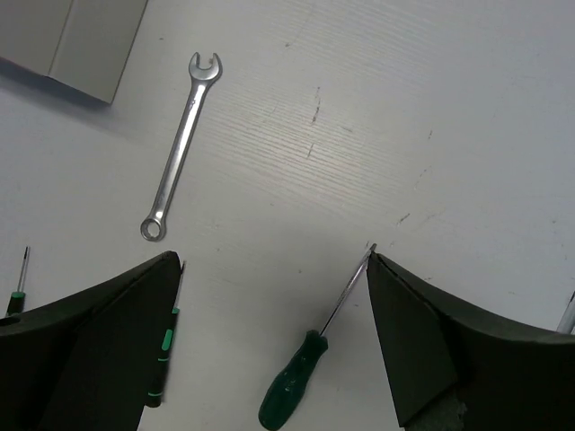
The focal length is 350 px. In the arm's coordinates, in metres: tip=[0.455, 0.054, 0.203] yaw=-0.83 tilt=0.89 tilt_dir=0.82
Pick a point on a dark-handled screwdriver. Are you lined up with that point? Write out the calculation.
Dark-handled screwdriver: pixel (286, 391)
Where the gripper would land, going straight down: (299, 237)
Offset right in the picture ~ -0.010 m
Offset up in the picture ~ -0.140 m
Picture right, in the arm's axes = (cos(yaw), sin(yaw)) = (cos(-0.83), sin(-0.83)) = (0.675, -0.738)
Picture up, in the arm's axes = (-sin(yaw), cos(yaw)) = (0.738, 0.675)
Move = offset right * picture right + offset up * picture up = -0.010 * (0.675, -0.738) + (-0.140) * (0.738, 0.675) = (-0.110, -0.087) m
Target = tip + move = (0.455, 0.054) + (-0.110, -0.087) = (0.345, -0.033) m
Length of the move = sqrt((-0.110)**2 + (-0.087)**2) = 0.140 m
Lined up (within 0.02 m)? 0.140 >= 0.02, so no
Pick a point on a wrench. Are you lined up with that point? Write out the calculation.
Wrench: pixel (202, 76)
Where the gripper would land, going straight down: (299, 237)
Offset right in the picture ~ -0.093 m
Offset up in the picture ~ 0.153 m
Picture right, in the arm's axes = (cos(yaw), sin(yaw)) = (cos(-0.83), sin(-0.83)) = (0.675, -0.738)
Picture up, in the arm's axes = (-sin(yaw), cos(yaw)) = (0.738, 0.675)
Move = offset right * picture right + offset up * picture up = -0.093 * (0.675, -0.738) + 0.153 * (0.738, 0.675) = (0.050, 0.172) m
Target = tip + move = (0.455, 0.054) + (0.050, 0.172) = (0.505, 0.226) m
Length of the move = sqrt(0.050**2 + 0.172**2) = 0.179 m
Lined up (within 0.02 m)? 0.179 >= 0.02, so no
